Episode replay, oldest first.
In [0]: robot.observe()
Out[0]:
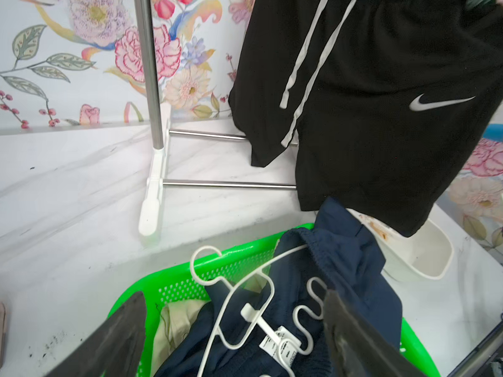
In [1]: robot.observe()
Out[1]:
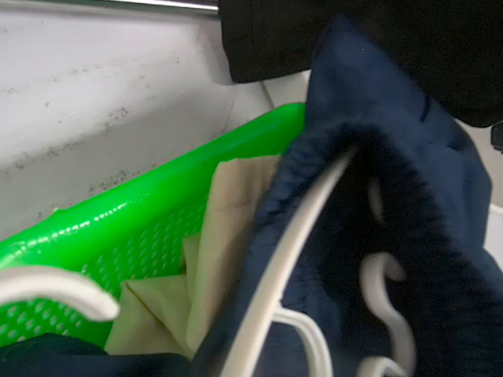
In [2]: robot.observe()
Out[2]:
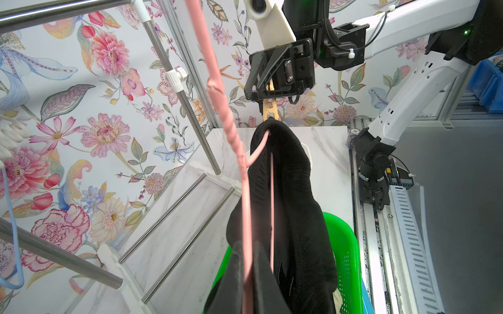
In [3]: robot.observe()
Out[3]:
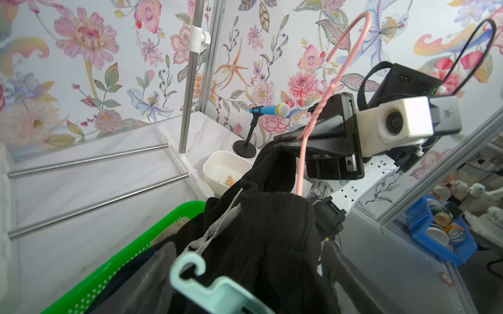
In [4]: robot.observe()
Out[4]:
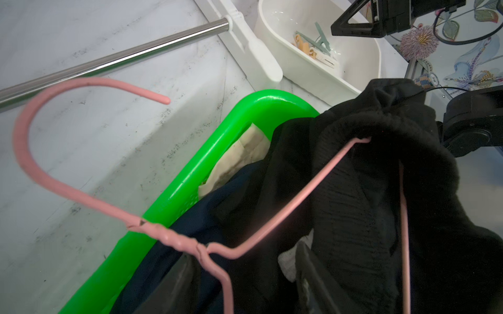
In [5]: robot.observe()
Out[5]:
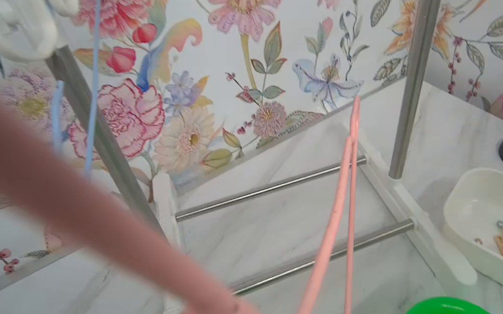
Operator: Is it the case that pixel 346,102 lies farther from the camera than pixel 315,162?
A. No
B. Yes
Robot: B. Yes
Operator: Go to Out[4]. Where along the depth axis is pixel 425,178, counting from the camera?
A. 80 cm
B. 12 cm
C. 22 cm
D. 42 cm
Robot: B. 12 cm
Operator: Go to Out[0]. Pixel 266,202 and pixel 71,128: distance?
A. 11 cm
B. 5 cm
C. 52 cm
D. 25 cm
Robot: C. 52 cm
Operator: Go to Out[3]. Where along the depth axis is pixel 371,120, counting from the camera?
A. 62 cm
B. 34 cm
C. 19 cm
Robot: C. 19 cm
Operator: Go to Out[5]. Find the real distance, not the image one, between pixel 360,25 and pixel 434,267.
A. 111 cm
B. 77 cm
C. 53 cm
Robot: C. 53 cm
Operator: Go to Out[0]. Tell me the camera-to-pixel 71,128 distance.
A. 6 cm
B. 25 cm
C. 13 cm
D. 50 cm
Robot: D. 50 cm
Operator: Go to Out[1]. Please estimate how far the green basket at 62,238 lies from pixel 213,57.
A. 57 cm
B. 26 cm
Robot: B. 26 cm
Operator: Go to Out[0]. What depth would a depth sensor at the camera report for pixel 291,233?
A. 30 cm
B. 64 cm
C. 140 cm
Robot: A. 30 cm
